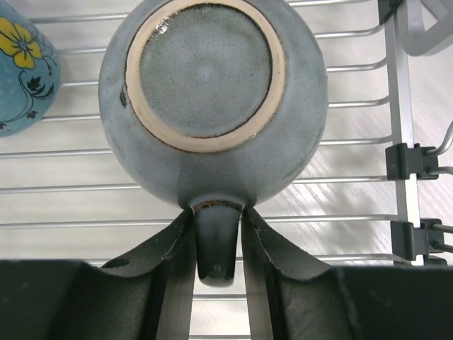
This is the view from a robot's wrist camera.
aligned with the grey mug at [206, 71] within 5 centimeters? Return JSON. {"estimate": false}
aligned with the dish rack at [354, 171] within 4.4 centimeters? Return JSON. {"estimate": false}
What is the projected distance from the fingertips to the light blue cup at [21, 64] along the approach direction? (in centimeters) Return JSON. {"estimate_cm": 6.3}
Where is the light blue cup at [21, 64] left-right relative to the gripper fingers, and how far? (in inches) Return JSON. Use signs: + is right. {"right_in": -4.3}
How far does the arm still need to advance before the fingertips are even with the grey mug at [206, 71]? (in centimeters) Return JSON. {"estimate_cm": 1.6}
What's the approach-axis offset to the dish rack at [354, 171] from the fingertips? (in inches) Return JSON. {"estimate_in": 2.1}
